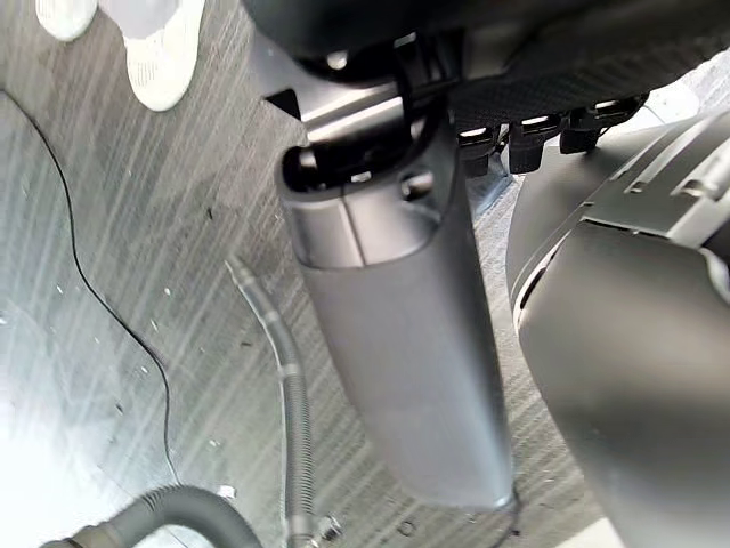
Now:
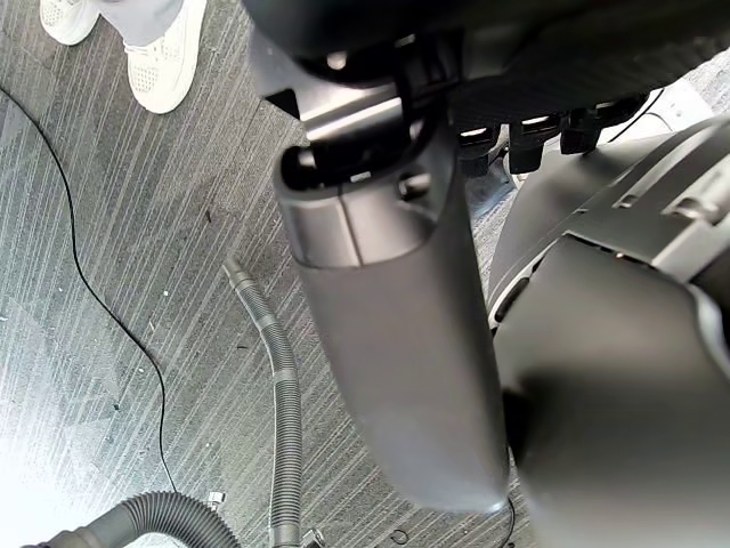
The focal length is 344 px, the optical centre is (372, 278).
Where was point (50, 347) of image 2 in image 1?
[51, 348]
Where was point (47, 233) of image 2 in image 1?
[45, 232]
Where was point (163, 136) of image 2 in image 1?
[163, 132]
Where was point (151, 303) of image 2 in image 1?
[152, 301]
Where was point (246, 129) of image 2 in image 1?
[247, 126]
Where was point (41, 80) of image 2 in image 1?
[37, 75]
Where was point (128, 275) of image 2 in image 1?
[128, 274]
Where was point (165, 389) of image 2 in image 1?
[169, 388]
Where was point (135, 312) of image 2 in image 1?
[136, 311]
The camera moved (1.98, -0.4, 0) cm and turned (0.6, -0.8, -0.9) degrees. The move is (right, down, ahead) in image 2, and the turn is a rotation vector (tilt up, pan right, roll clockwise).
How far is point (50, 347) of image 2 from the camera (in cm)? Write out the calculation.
Same point in image 1: (51, 348)
Lens distortion: small
Corrected for the turn = (51, 348) rotated by (-0.6, 0.8, 0.9) degrees = (58, 346)
Parallax in x = 58 - 50 = 8 px, too small to triangulate
Estimated depth ≈ 89.6 cm
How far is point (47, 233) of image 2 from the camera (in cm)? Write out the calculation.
Same point in image 1: (45, 232)
Lens distortion: small
Corrected for the turn = (45, 232) rotated by (-0.6, 0.8, 0.9) degrees = (55, 231)
Parallax in x = 55 - 47 = 8 px, too small to triangulate
Estimated depth ≈ 82.3 cm
